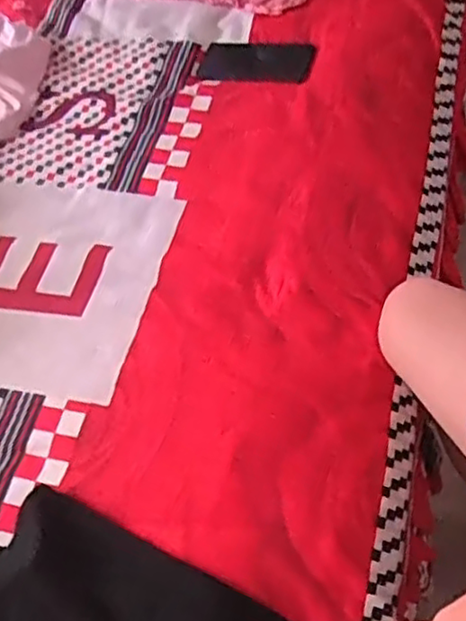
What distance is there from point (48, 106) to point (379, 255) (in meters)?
0.555

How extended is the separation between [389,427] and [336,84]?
0.506 meters

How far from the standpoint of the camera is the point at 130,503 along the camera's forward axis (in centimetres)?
66.0

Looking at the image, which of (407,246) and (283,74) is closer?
(407,246)

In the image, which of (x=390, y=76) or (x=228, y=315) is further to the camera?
(x=390, y=76)

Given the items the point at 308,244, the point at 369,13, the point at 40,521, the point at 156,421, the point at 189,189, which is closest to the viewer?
the point at 40,521

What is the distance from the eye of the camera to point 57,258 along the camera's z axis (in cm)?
87.9

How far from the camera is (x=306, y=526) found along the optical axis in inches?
24.63

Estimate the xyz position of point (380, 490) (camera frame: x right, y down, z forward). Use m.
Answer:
(0.147, 0.178, 0.641)

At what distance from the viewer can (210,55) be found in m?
1.033

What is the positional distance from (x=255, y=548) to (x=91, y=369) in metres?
0.267

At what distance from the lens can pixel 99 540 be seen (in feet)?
2.059

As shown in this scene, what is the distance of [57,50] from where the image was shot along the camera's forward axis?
111.2 cm

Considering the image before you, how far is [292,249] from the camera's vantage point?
30.96 inches

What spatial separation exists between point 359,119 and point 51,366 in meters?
0.499

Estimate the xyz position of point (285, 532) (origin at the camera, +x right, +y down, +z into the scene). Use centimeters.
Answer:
(5.1, 21.0, 62.5)

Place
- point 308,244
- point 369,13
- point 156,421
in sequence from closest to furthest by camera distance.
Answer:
1. point 156,421
2. point 308,244
3. point 369,13

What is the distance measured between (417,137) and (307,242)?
0.244 meters

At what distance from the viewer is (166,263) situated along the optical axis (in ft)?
2.729

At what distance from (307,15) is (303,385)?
60.2cm

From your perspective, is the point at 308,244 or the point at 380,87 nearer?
the point at 308,244

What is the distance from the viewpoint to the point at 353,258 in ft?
2.565

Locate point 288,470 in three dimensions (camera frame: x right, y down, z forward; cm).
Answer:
(5.6, 15.8, 65.2)
